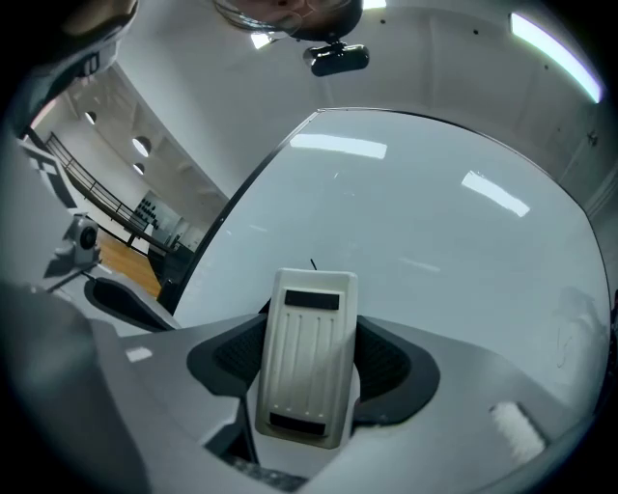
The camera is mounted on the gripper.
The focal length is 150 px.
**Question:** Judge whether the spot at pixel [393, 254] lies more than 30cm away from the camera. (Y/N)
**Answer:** N.

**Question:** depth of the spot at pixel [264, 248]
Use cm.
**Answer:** 15.5cm.

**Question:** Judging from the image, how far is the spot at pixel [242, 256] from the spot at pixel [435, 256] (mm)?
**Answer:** 198mm.

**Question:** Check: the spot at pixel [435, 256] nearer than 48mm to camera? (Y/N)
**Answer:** N.

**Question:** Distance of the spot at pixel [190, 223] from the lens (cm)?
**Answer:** 332.8cm.

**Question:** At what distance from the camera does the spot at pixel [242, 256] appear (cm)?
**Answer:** 15.7cm.

